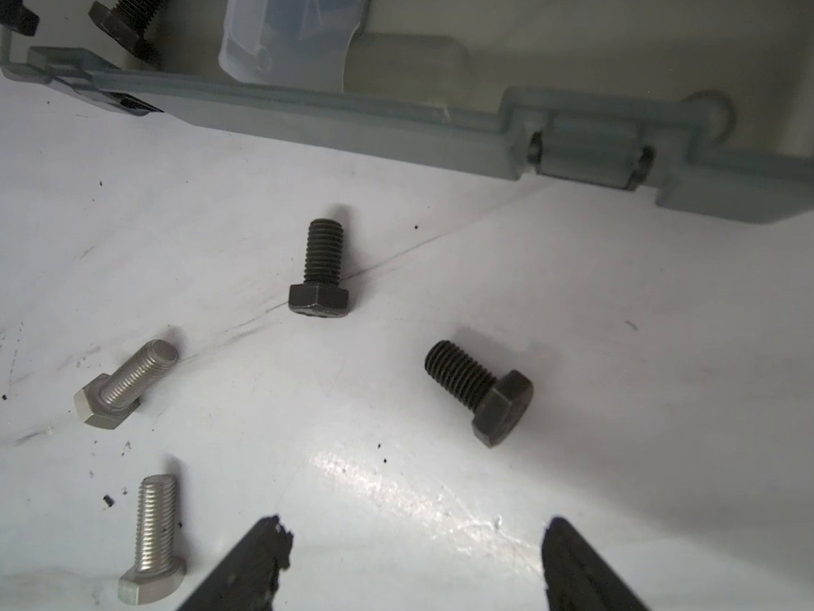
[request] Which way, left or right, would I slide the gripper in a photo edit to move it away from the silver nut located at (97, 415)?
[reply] right
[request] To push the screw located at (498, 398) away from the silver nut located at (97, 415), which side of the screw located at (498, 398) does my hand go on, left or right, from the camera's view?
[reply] left
